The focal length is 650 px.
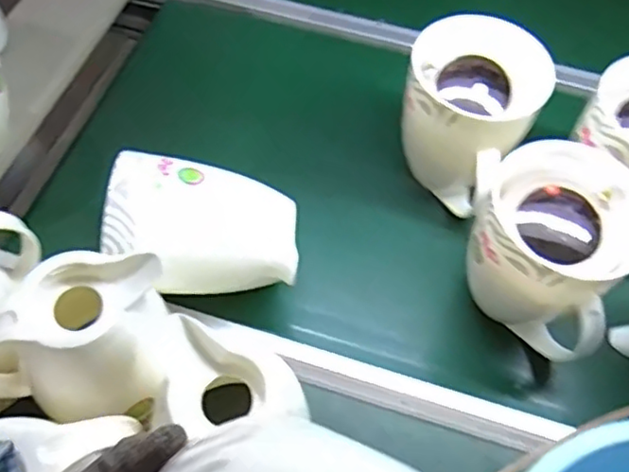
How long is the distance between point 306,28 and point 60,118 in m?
0.408

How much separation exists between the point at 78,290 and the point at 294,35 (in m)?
0.634

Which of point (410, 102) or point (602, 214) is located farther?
point (410, 102)

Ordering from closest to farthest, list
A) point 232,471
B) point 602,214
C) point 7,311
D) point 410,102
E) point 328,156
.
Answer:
point 232,471 < point 7,311 < point 602,214 < point 410,102 < point 328,156

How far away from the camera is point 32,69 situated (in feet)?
2.982

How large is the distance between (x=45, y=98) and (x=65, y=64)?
2.40 inches

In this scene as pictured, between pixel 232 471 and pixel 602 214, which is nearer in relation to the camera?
pixel 232 471

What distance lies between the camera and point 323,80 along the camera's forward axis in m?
1.023

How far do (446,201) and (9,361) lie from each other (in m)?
0.531

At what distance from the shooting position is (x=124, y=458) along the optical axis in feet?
1.075

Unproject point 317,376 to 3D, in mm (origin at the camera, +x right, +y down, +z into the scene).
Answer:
(3, 152, 700)

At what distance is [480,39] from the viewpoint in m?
0.720

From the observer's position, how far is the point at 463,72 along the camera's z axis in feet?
2.445

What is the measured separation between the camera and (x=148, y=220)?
64.3 centimetres

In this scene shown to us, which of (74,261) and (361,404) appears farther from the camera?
(361,404)

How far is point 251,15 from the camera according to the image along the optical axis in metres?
1.049

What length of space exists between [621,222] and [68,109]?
0.769m

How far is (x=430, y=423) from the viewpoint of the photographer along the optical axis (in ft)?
2.253

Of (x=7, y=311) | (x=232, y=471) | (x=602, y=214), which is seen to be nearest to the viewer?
(x=232, y=471)

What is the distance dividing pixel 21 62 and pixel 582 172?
0.753 m

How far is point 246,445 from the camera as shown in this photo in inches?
11.39

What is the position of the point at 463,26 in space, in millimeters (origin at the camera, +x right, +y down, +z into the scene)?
(165, -231, 717)

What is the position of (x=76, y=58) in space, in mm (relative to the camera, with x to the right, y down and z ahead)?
(-344, -256, 924)
